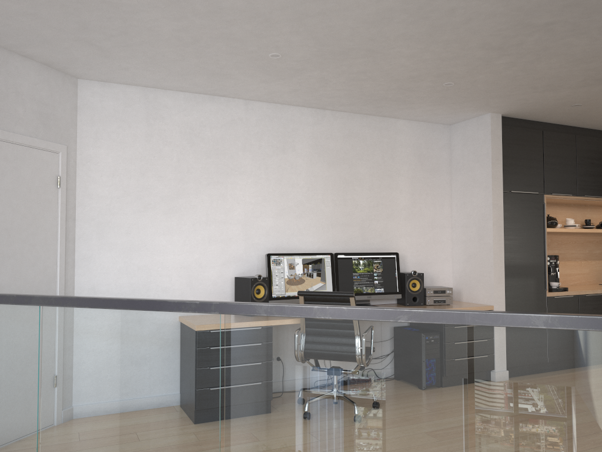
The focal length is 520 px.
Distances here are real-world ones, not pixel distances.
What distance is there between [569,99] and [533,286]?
6.26 ft

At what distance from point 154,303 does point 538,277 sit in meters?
4.49

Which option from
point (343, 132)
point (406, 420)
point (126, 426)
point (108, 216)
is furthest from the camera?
point (343, 132)

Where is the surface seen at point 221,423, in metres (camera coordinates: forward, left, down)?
(3.96, 0.60, 1.50)

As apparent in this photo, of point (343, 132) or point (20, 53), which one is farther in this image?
point (343, 132)

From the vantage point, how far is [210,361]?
225cm

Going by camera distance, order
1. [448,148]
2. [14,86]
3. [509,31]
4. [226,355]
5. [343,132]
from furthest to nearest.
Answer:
[448,148]
[343,132]
[14,86]
[509,31]
[226,355]

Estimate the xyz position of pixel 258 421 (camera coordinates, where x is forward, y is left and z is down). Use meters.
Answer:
(2.16, 0.17, 0.81)

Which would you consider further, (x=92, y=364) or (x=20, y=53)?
(x=20, y=53)

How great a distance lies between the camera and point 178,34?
11.0ft

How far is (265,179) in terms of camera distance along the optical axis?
4868 millimetres

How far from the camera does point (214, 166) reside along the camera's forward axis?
4.66 m

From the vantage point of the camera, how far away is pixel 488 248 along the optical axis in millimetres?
5301

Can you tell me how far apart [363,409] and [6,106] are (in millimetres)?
3146

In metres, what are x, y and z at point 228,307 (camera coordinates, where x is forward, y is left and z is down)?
(2.21, 0.31, 0.34)

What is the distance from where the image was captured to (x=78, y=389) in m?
2.48

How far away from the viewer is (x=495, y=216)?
5.28 metres

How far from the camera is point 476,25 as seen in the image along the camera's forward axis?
10.5 feet

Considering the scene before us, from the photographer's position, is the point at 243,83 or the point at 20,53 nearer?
the point at 20,53

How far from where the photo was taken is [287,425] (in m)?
2.12

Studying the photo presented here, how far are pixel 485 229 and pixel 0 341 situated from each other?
14.4 ft

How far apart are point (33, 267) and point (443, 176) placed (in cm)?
414

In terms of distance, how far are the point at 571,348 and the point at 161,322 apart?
1644 mm
